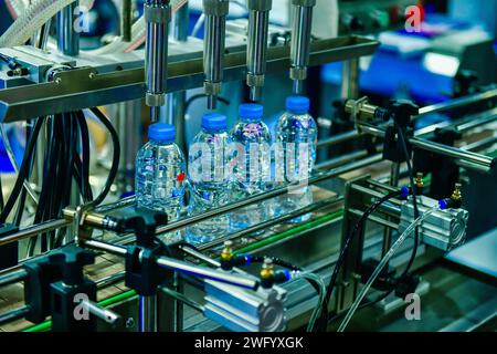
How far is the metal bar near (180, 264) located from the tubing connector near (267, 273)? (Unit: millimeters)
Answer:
105 millimeters.
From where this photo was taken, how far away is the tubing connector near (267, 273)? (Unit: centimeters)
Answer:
136.5 centimeters.
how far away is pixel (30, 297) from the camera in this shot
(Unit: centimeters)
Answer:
142.4 centimeters.
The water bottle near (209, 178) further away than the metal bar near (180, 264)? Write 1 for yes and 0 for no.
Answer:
1
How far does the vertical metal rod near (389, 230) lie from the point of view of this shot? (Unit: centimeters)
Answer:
180.6 centimeters.
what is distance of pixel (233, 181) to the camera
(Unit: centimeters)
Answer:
173.4 centimeters.
